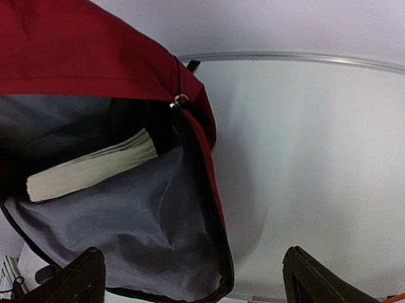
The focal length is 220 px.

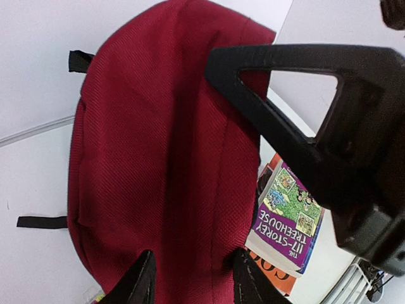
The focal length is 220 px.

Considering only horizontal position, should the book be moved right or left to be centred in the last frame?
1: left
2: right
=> 1
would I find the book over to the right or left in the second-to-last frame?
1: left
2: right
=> 1
